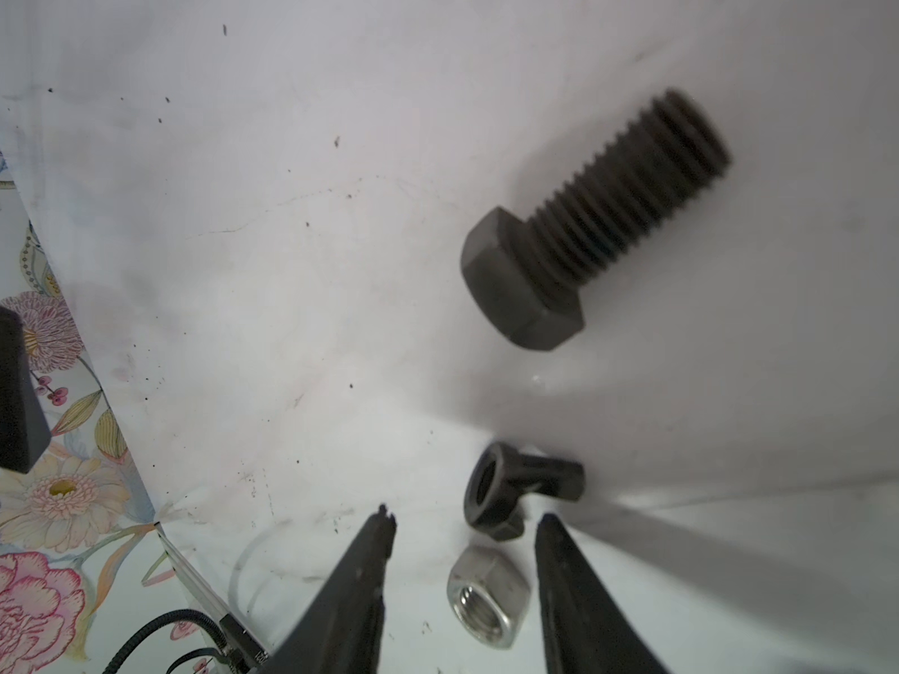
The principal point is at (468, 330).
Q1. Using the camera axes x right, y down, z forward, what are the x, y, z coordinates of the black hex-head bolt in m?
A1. (0.019, -0.012, 0.058)

